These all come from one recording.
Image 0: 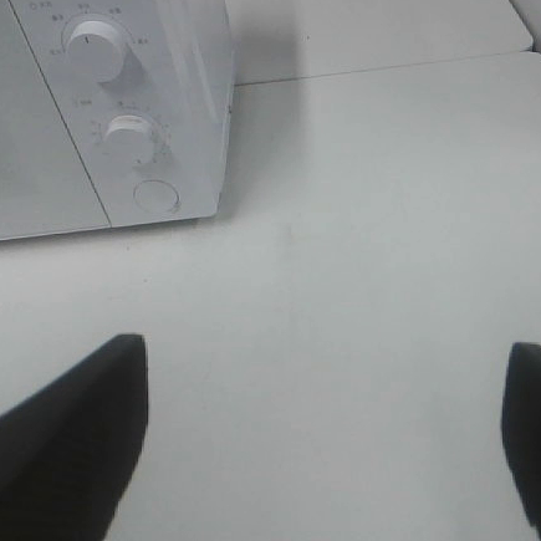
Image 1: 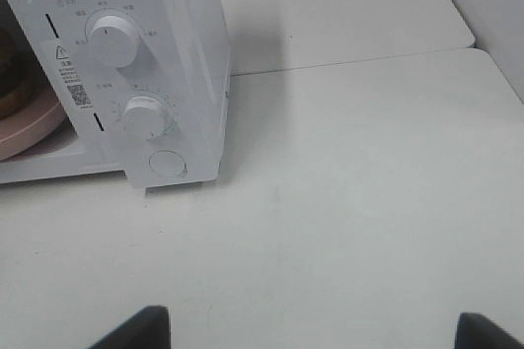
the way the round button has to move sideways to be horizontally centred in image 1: right.
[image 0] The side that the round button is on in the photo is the left.
